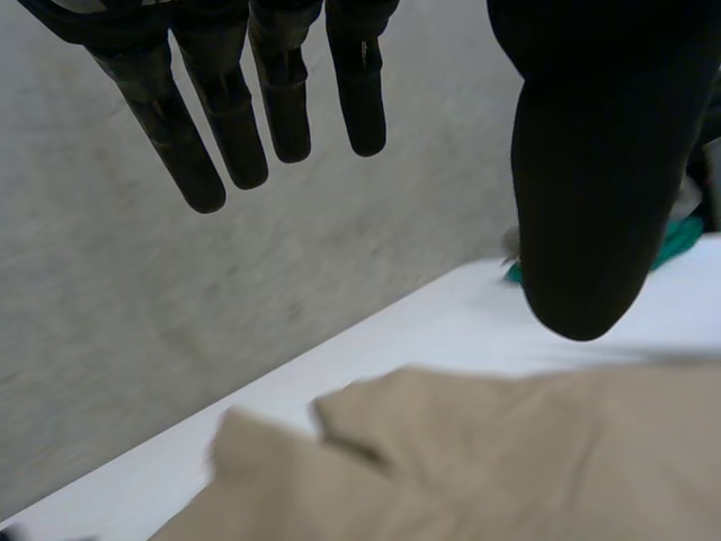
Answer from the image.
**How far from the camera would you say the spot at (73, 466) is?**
20.6 inches

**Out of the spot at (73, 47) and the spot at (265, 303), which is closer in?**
The spot at (73, 47)

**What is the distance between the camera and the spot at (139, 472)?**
19.0 inches

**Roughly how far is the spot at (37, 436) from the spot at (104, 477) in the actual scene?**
3.5 inches

